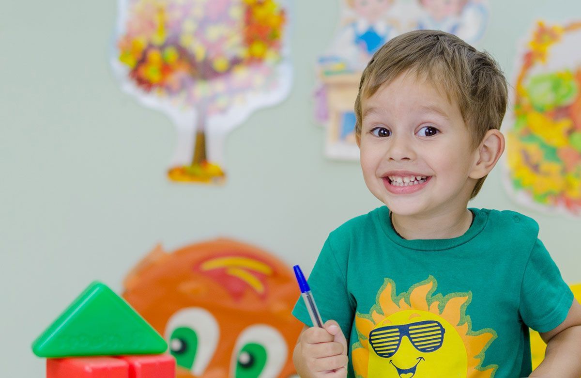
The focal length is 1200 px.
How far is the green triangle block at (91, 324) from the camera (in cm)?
105.9
